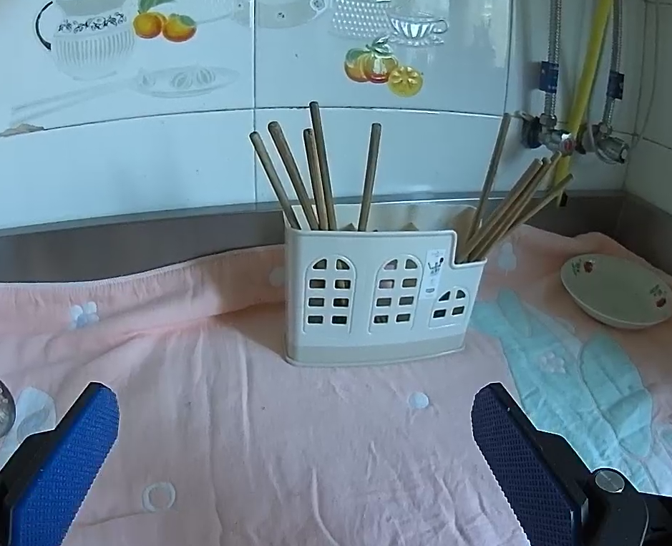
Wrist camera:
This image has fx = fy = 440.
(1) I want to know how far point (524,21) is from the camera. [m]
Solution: 0.482 m
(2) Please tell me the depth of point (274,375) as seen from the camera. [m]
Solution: 0.409 m
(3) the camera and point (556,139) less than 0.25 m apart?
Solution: Nope
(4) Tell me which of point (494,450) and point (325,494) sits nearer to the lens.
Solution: Point (494,450)
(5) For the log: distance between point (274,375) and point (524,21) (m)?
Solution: 0.539 m
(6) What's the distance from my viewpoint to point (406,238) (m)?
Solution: 0.373 m
